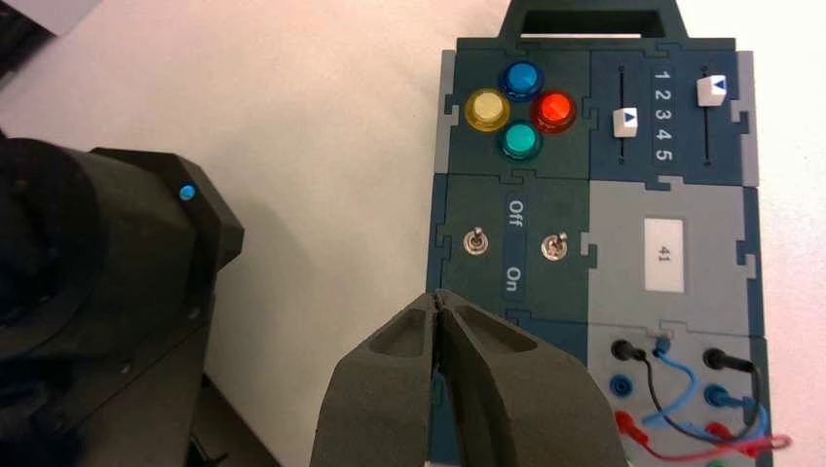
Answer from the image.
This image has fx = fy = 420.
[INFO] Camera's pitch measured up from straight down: 12 deg
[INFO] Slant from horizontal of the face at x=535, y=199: 1 deg
